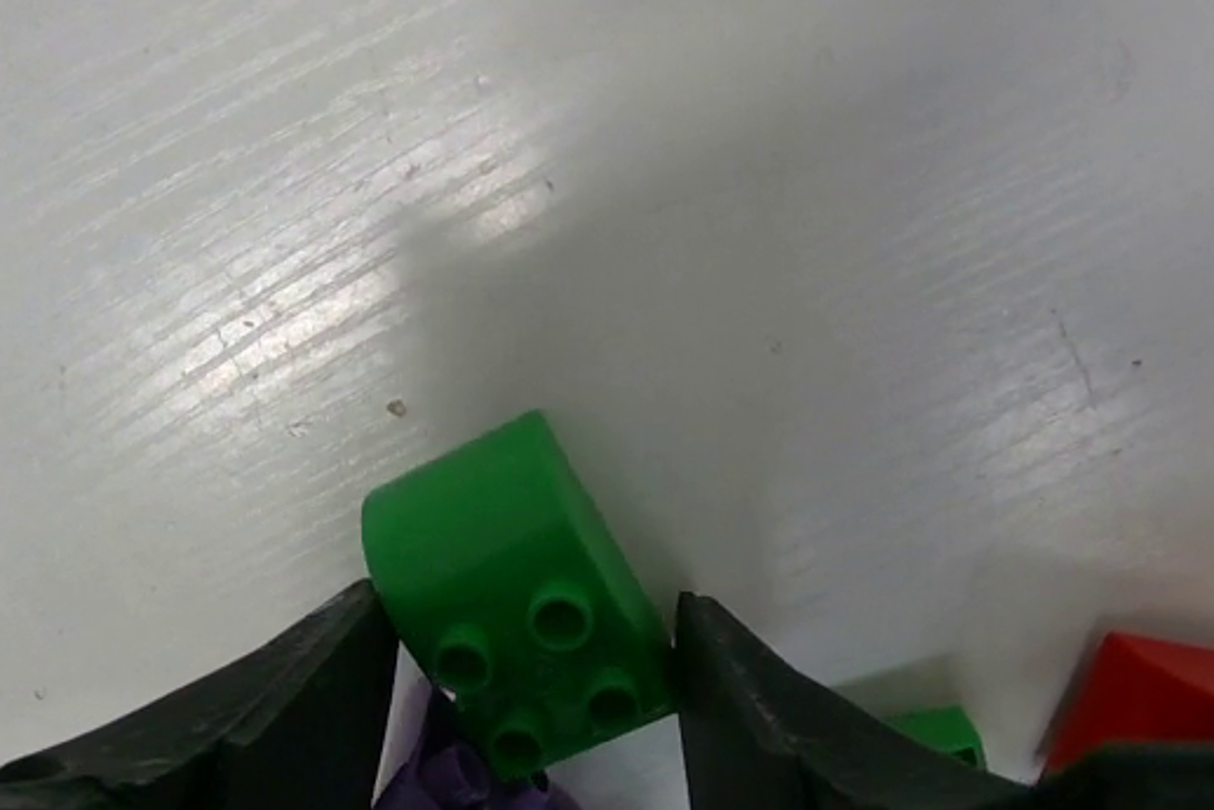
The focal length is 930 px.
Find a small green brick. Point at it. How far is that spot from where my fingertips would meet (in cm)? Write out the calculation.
Where the fingertips would meet: pixel (530, 609), depth ~ 14.9 cm
Small green brick: pixel (513, 597), depth ~ 12.5 cm
Forward = object depth - fingertip depth = 12.5 - 14.9 = -2.4 cm
Right of the fingertips ~ -0.1 cm
Down from the fingertips ~ -0.4 cm
Straight-line distance = sqrt(forward**2 + right**2 + down**2) = sqrt((-2.4)**2 + (-0.1)**2 + (-0.4)**2) = 2.4 cm
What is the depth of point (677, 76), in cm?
12.3
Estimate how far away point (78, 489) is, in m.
0.150
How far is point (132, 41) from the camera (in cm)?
12.5
